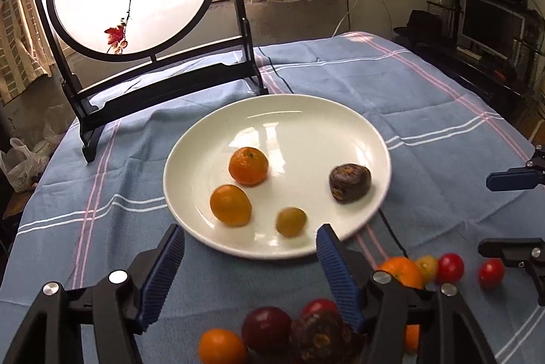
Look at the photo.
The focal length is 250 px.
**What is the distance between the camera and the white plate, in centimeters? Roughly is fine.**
32

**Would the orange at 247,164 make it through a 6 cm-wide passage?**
Yes.

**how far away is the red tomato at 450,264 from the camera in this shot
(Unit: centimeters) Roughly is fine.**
15

